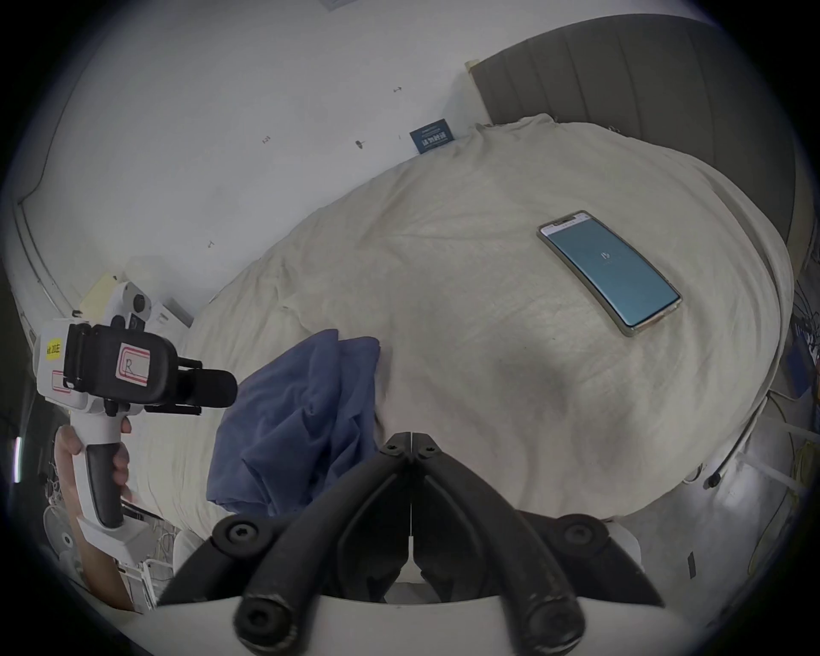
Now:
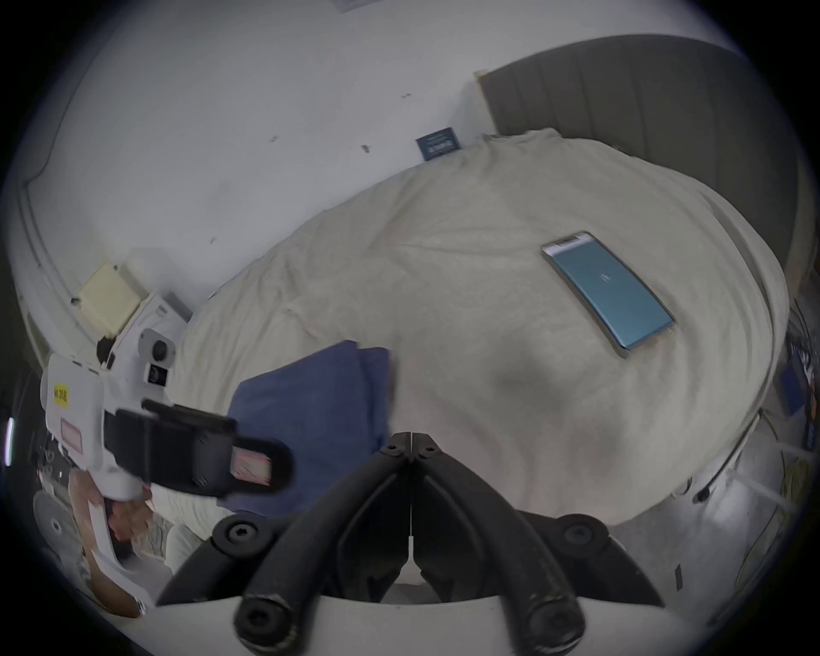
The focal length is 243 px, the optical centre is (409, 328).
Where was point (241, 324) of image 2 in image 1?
[240, 324]
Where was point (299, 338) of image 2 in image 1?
[295, 333]
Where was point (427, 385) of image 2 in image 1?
[422, 374]
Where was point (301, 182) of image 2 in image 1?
[296, 181]
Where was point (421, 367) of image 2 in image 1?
[416, 356]
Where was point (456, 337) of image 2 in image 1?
[452, 323]
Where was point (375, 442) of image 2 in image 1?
[367, 434]
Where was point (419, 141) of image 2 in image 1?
[413, 134]
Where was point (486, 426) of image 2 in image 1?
[484, 414]
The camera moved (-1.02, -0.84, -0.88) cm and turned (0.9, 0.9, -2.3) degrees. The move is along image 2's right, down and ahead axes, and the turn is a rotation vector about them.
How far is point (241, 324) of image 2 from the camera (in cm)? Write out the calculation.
Match in image 1: (240, 324)
Lens distortion: too large to triangulate
Depth by eye ~ 51.6 cm
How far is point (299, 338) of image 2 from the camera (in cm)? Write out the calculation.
Match in image 1: (295, 333)
Lens distortion: too large to triangulate
Depth by eye ~ 35.8 cm
